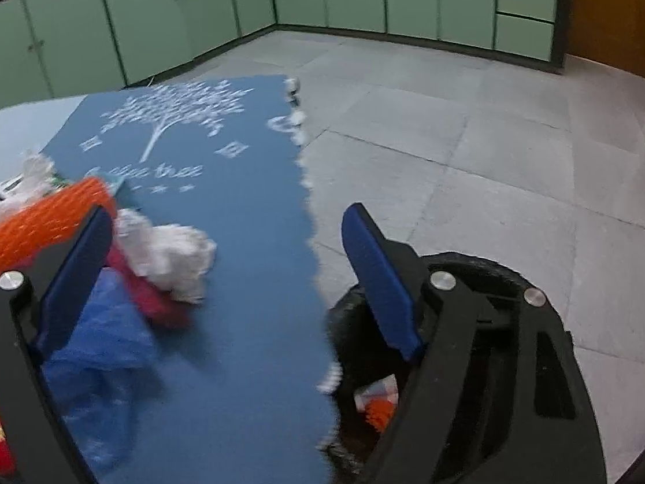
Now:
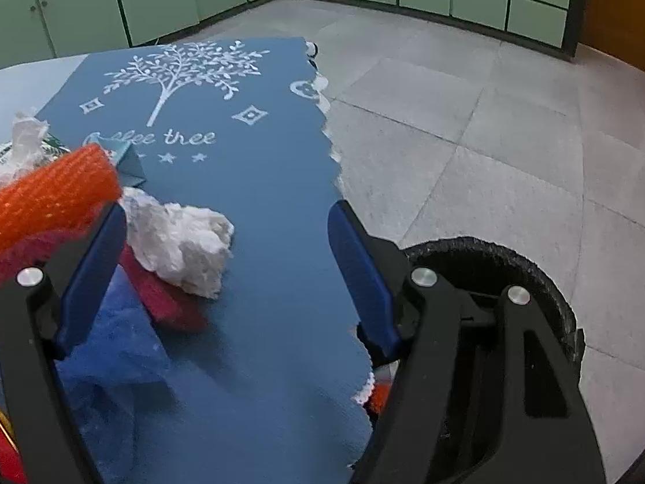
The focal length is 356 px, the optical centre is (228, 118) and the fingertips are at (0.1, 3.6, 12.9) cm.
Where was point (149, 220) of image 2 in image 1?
[141, 234]
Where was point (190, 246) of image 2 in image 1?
[174, 253]
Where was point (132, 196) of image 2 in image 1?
[126, 215]
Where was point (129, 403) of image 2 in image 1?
[126, 387]
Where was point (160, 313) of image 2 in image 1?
[150, 310]
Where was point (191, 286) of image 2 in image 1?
[178, 293]
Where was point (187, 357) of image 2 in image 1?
[174, 350]
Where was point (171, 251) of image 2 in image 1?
[159, 258]
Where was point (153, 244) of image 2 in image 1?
[144, 254]
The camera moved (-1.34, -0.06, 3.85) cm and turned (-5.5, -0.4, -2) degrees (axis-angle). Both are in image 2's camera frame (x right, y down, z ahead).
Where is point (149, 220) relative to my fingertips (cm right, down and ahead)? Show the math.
Same point in image 1: (141, 234)
Lens distortion: too large to triangulate
Estimated depth ≈ 14.3 cm
Right of the camera ≈ -3.3 cm
Down from the camera ≈ 4.3 cm
From the fingertips = (right, down, depth) - fingertips = (-3.3, 4.3, 14.3) - (0.1, 3.6, 12.9) = (-3.4, 0.7, 1.4) cm
Would closing now pinch that exact spot? maybe
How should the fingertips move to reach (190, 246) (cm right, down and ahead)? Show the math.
Same point in image 1: (174, 253)
Lens distortion: too large to triangulate
Estimated depth ≈ 13.7 cm
Right of the camera ≈ -1.6 cm
Down from the camera ≈ 5.2 cm
From the fingertips = (right, down, depth) - fingertips = (-1.6, 5.2, 13.7) - (0.1, 3.6, 12.9) = (-1.7, 1.6, 0.8) cm
Would closing now pinch that exact spot? maybe
